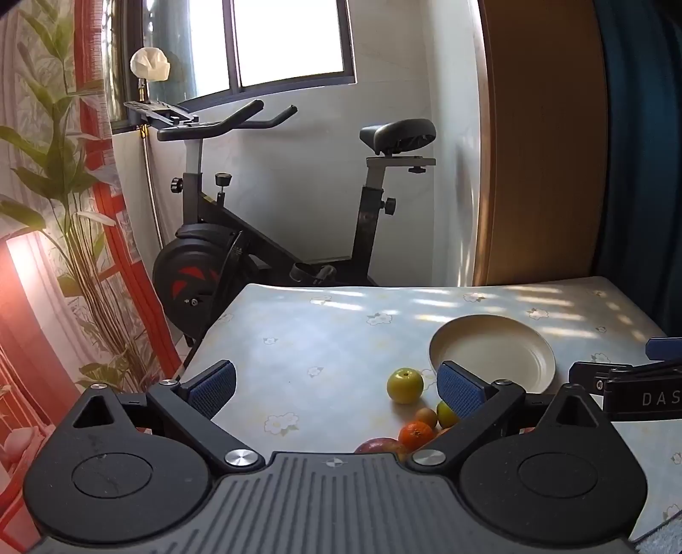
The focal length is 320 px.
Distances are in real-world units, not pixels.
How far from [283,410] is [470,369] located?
270mm

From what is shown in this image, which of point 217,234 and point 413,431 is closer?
point 413,431

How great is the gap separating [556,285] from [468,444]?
70.2 cm

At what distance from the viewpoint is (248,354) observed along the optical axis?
507mm

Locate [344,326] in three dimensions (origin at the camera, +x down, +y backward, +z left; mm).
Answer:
(68, -555, -14)

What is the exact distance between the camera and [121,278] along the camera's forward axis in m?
0.679

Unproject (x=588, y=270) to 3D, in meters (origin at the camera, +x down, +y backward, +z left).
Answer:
(-0.043, -0.614, -0.638)

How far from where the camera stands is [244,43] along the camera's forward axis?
40.08 inches

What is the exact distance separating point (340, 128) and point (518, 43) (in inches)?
30.03

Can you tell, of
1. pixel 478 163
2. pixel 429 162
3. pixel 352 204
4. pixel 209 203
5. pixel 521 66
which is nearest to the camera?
pixel 521 66

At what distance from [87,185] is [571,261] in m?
1.156

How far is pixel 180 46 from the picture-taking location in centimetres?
101.1

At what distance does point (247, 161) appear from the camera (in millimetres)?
1160

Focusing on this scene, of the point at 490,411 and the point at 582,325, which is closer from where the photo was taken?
the point at 490,411

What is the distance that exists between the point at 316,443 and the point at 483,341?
30.4cm

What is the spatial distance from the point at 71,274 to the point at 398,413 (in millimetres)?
693

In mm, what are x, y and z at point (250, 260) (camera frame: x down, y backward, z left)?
(-93, -1054, 290)

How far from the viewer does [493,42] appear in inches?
16.07

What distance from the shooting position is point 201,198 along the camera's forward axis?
0.948 metres

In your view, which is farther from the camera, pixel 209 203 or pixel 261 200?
pixel 261 200

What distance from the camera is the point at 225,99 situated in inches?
43.50

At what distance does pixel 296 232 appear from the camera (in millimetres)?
1288

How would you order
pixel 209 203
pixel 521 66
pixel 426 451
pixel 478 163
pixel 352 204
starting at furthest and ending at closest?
pixel 352 204 > pixel 209 203 > pixel 478 163 > pixel 521 66 > pixel 426 451
